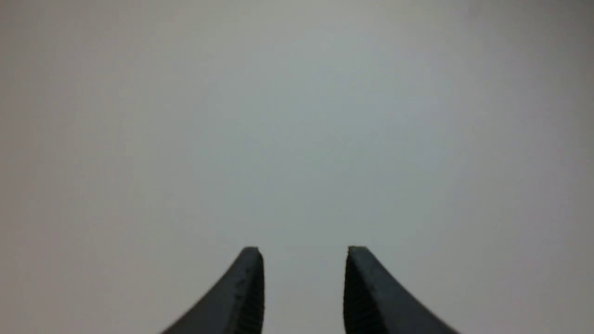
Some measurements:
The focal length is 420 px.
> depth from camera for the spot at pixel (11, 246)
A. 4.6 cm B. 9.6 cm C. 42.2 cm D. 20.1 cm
C
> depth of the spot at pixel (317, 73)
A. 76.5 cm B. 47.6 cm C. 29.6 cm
B
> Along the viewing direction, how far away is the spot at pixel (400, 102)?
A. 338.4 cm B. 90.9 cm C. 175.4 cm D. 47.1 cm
D
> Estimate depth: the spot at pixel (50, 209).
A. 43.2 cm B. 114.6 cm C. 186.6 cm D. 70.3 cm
A
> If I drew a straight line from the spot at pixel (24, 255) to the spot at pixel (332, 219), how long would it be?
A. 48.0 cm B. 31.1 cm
B
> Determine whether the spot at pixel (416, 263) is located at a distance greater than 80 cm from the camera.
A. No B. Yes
A
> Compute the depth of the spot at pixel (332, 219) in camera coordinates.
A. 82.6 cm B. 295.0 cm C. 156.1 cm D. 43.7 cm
D
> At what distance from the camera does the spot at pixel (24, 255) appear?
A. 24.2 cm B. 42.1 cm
B
